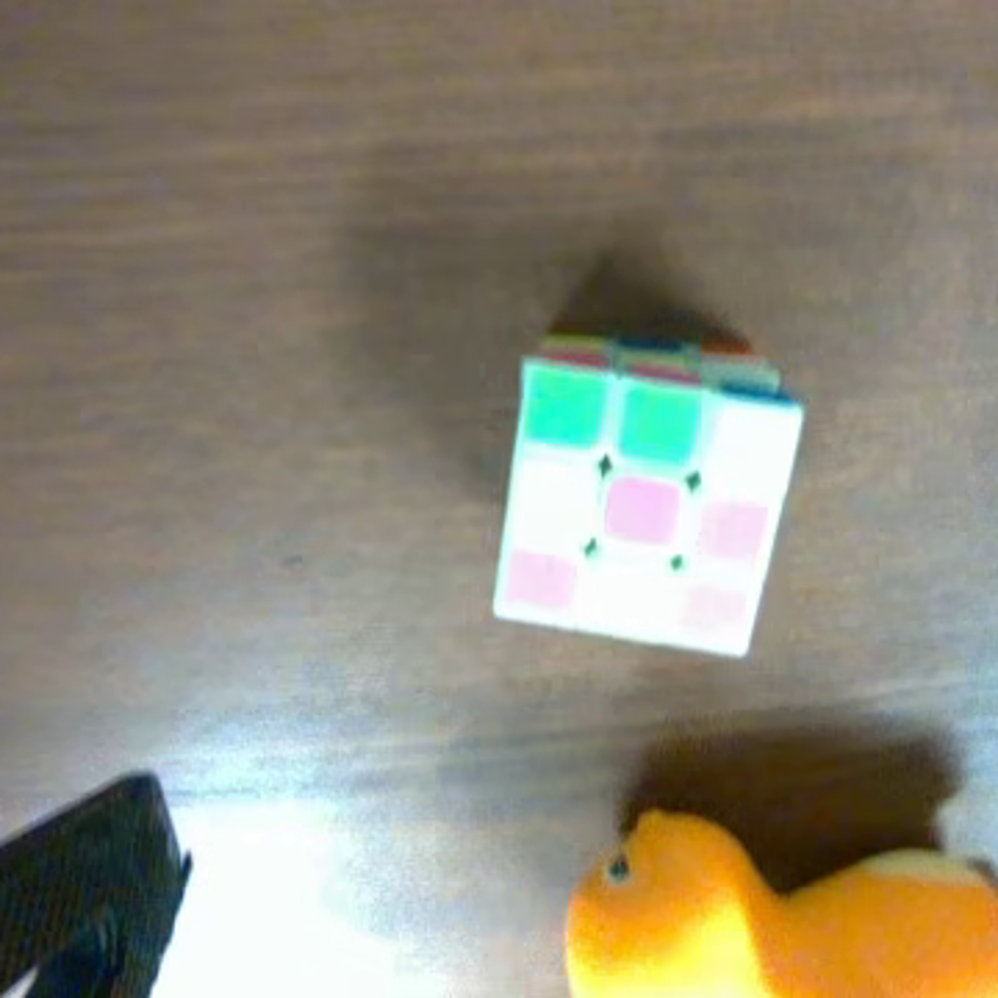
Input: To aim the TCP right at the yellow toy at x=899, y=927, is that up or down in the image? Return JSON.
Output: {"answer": "down"}
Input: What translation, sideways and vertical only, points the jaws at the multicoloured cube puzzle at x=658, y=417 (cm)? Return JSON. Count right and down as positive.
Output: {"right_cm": 0.9, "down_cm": -0.8}
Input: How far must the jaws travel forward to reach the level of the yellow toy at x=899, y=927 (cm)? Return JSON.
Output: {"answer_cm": 9.2}
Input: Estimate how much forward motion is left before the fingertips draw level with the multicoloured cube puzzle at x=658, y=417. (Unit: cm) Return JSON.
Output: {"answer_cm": 9.9}
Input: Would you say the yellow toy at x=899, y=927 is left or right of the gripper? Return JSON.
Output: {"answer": "right"}
